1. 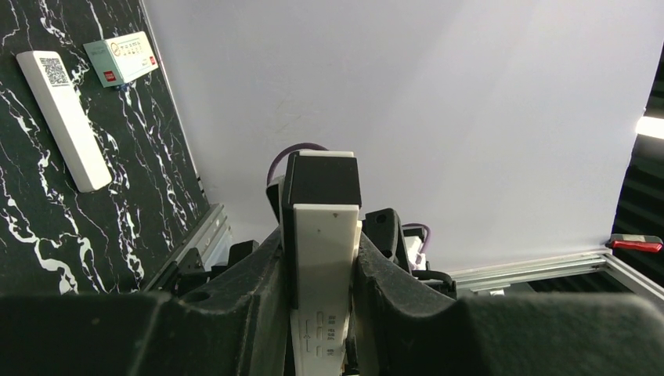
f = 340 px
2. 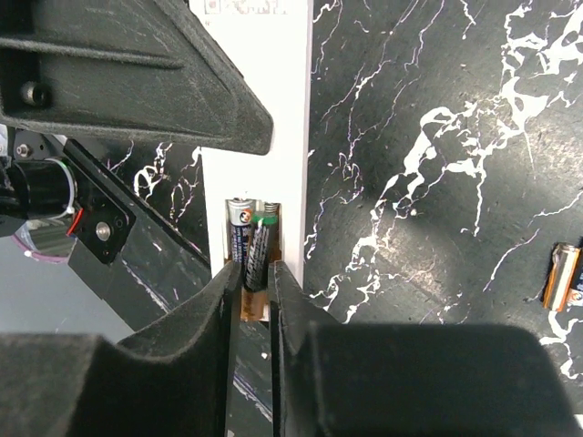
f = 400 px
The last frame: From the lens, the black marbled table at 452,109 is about 27.1 cm away.
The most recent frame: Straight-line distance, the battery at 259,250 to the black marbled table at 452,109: 19.5 cm.
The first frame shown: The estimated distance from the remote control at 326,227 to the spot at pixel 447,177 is 72.6 cm.
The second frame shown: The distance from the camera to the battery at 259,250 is 14.2 cm.
